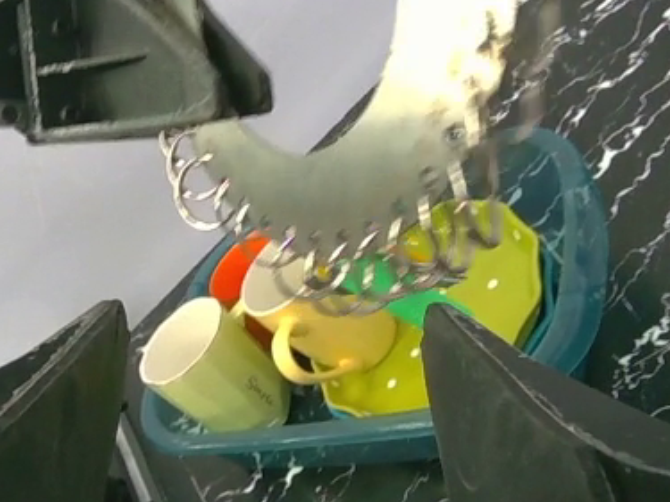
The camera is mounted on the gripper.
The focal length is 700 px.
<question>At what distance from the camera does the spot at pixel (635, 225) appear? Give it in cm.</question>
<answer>Somewhere near 51.4 cm.</answer>
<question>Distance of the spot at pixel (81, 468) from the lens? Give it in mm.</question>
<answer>Approximately 109 mm.</answer>
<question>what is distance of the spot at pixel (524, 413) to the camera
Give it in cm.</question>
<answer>Somewhere near 9.2 cm.</answer>
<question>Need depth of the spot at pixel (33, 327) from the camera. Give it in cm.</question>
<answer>I'd estimate 85.6 cm.</answer>
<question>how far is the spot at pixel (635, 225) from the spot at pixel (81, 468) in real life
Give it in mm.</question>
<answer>Close to 480 mm.</answer>
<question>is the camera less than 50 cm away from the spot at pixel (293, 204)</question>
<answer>Yes</answer>
